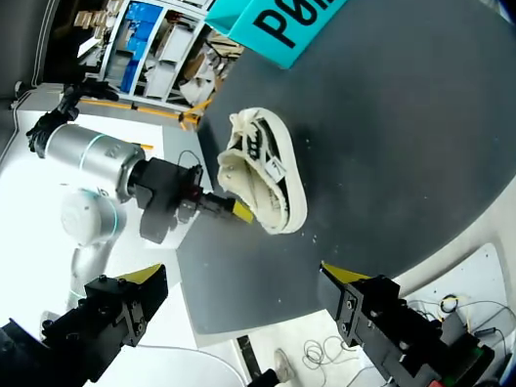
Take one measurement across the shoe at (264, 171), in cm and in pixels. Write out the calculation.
Actual size ≈ 13.3 cm
Edges: (220, 183), (295, 164)
Apparent size = √((295 - 220)² + (183 - 164)²) = 77 px
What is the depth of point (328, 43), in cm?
28.7
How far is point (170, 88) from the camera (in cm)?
207.6
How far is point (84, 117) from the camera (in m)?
1.62
